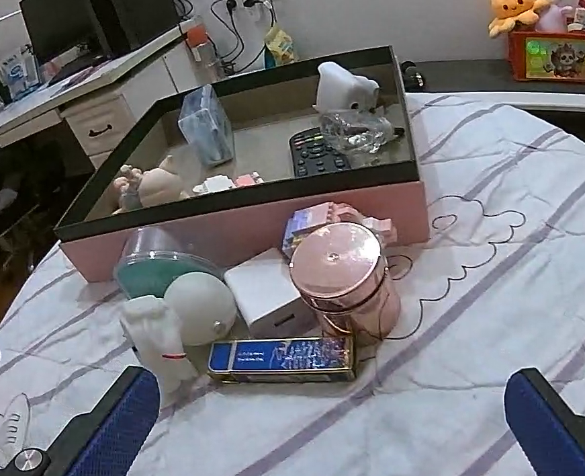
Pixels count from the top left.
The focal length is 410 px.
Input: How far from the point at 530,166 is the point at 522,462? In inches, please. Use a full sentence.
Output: The Euclidean distance from the point at 522,462 to the point at 530,166 measures 8.5 inches.
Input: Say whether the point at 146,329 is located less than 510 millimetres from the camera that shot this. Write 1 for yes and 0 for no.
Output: 1
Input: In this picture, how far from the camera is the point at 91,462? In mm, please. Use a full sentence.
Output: The distance from the camera to the point at 91,462 is 70 millimetres.
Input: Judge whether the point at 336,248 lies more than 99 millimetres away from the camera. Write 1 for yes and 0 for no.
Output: 1
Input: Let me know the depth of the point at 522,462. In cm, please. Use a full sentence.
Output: The camera is separated from the point at 522,462 by 13.4 centimetres.
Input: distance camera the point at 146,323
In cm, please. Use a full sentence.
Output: The range from the camera to the point at 146,323 is 20.7 centimetres.
